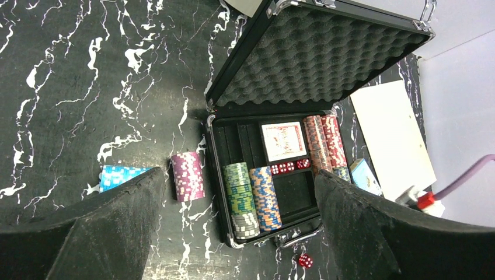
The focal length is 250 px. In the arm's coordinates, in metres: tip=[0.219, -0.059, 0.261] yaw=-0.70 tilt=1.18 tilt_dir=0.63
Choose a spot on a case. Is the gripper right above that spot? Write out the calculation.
Case: at (317, 46)
Spot straight below the gripper: (153, 190)
Error right in the image: about 0.159 m
Error up in the image: about 0.185 m
Image right, in the arm's axes = (cos(yaw), sin(yaw)) = (cos(-0.70), sin(-0.70)) = (0.765, -0.644)
Image up, in the arm's axes = (-sin(yaw), cos(yaw)) = (0.644, 0.765)
Move = error right * image right + error up * image up = 0.159 * (0.765, -0.644) + 0.185 * (0.644, 0.765) = (0.241, 0.039) m
Target = tip + move = (0.219, -0.059) + (0.241, 0.039) = (0.460, -0.020) m
Distance to move = sqrt(0.241^2 + 0.039^2) = 0.244 m
Lined up (within 0.02 m)? 0.244 >= 0.02, so no
